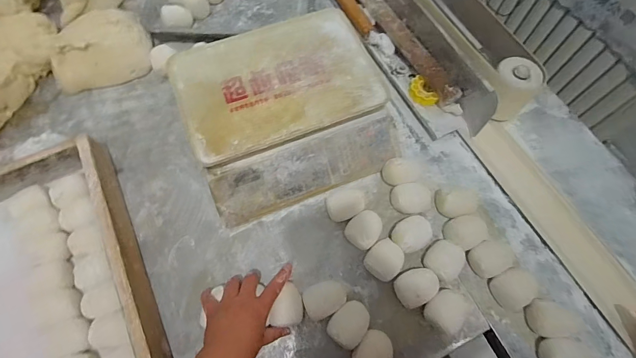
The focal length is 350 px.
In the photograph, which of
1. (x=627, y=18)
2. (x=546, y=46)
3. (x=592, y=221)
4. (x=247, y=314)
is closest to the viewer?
(x=247, y=314)

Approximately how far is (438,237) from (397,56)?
15.27 inches

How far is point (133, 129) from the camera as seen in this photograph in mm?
669

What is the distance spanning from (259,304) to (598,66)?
137.9 centimetres

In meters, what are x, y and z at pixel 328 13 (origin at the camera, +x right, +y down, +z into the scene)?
(0.021, -0.311, 0.648)

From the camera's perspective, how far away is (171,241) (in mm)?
580

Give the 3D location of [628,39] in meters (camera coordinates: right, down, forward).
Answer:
(0.933, -0.420, 1.038)

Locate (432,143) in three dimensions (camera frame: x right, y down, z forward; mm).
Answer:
(219, -67, 659)

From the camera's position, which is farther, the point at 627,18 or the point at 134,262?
the point at 627,18

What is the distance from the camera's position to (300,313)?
0.516 meters

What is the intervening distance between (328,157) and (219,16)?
17.98 inches

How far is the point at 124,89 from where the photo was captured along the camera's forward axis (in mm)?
700

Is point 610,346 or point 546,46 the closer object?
point 610,346

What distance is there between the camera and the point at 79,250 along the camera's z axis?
54.3 centimetres

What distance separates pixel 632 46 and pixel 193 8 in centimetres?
125.3

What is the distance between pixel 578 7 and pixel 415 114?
0.865 metres

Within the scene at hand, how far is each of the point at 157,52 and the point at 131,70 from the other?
6.3 centimetres

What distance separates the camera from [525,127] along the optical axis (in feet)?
2.204

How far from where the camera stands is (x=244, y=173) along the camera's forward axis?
0.553 metres

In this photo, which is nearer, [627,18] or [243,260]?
[243,260]

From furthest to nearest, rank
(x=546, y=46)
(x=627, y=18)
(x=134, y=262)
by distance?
(x=546, y=46) → (x=627, y=18) → (x=134, y=262)

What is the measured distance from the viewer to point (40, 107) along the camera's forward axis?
0.687 meters

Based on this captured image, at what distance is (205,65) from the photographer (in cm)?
59.9
